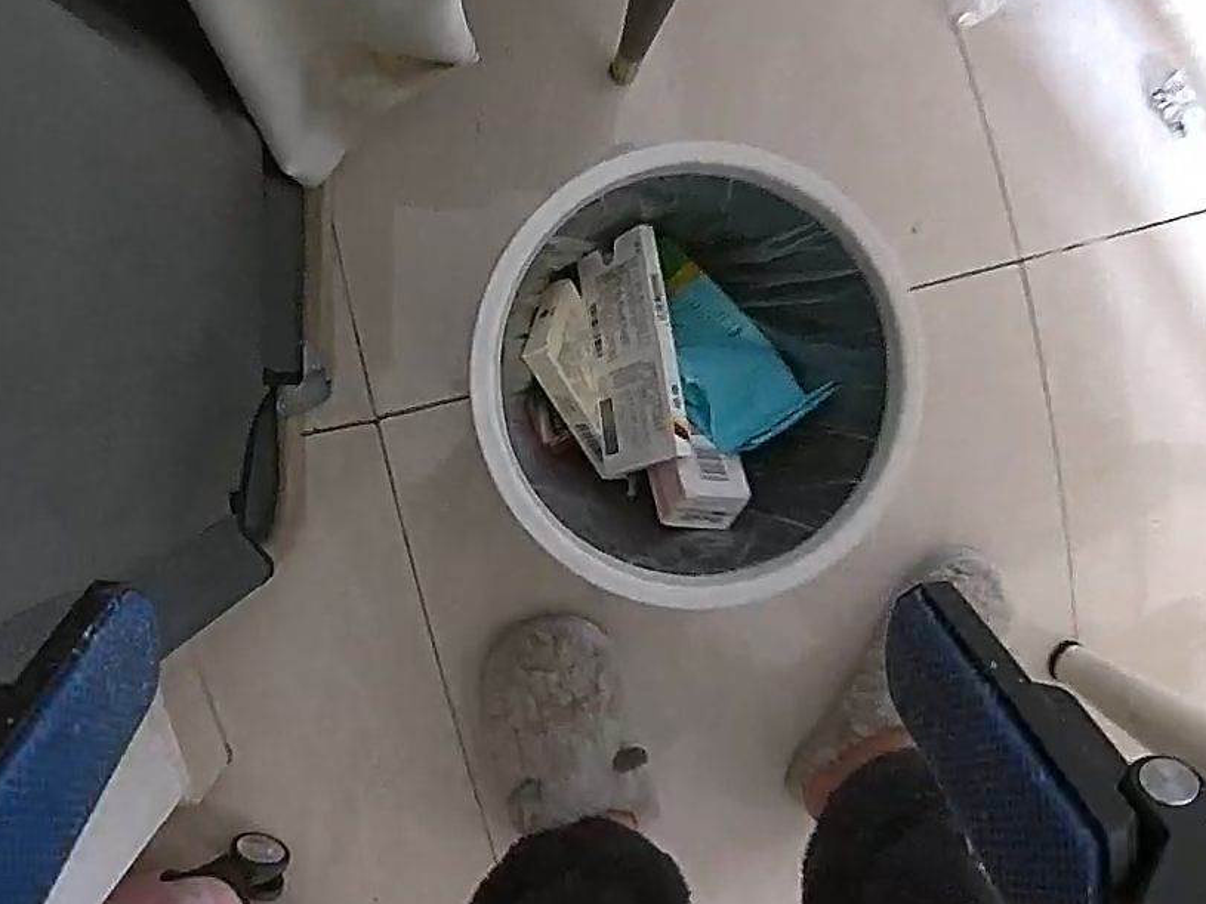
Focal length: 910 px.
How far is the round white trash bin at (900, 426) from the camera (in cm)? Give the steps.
Actual span ≈ 24.9 cm
Edge pixels: (694, 144), (694, 610)
Span in pixels = 610 - 144 = 466 px
Depth = focal length * actual span / span in pixels = 910 * 24.9 / 466 = 48.6 cm
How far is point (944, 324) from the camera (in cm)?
73.1
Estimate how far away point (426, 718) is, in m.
0.71
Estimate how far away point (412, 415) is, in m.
0.72
